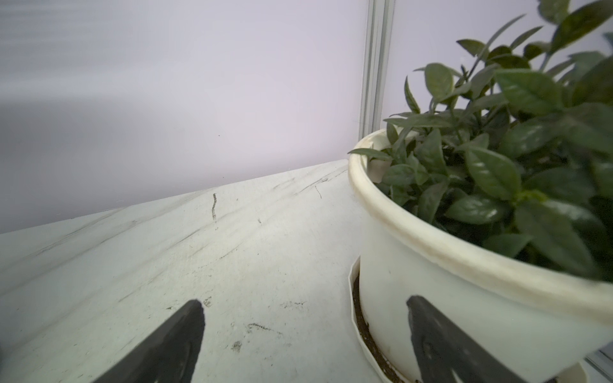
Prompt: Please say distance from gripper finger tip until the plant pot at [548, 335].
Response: The gap between the jaw tips and the plant pot at [548, 335] is about 3.8 inches.

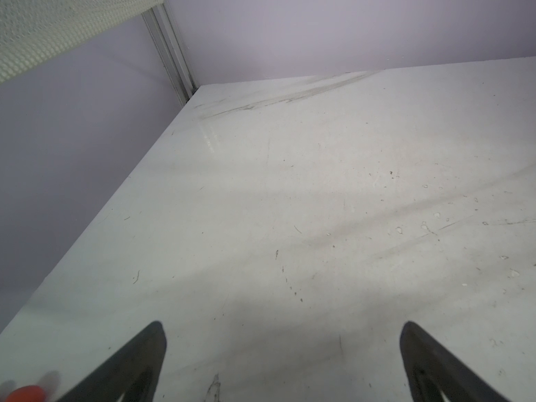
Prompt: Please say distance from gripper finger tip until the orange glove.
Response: The gap between the jaw tips and the orange glove is about 6.5 inches.

